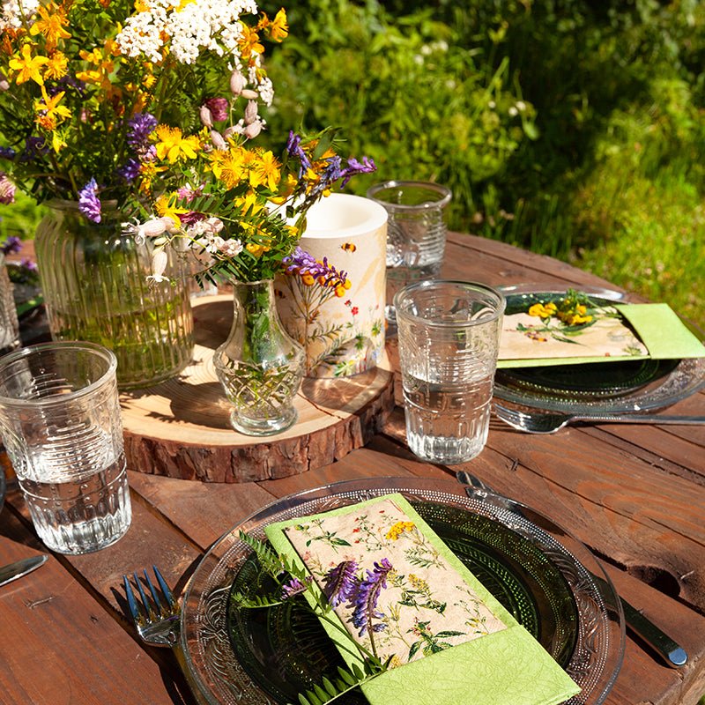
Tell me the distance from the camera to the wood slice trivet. 96.0 centimeters.
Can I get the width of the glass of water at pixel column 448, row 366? 6.9 centimeters.
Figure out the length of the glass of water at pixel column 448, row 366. 13.4 centimeters.
